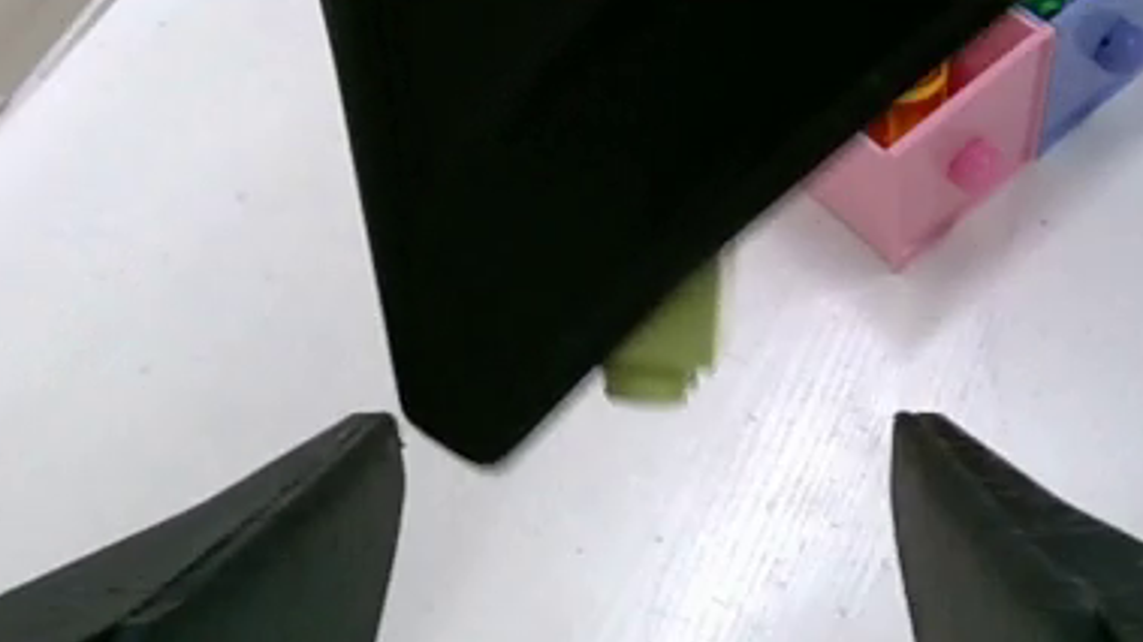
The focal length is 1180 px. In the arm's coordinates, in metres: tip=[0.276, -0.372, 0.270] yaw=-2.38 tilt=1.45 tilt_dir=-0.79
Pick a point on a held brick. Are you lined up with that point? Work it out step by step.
Held brick: pixel (671, 339)
Spot straight below the gripper: (638, 437)
Offset right in the picture: about 0.009 m
Offset up in the picture: about -0.003 m
Picture right, in the arm's axes = (cos(yaw), sin(yaw)) = (cos(-2.38), sin(-2.38)) = (-0.724, -0.690)
Picture up, in the arm's axes = (-sin(yaw), cos(yaw)) = (0.690, -0.724)
Move = offset right * picture right + offset up * picture up = 0.009 * (-0.724, -0.690) + (-0.003) * (0.690, -0.724) = (-0.009, -0.004) m
Target = tip + move = (0.276, -0.372) + (-0.009, -0.004) = (0.267, -0.376) m
Length of the move = sqrt((-0.009)^2 + (-0.004)^2) = 0.010 m
Lined up (within 0.02 m)? 0.010 < 0.02, so yes
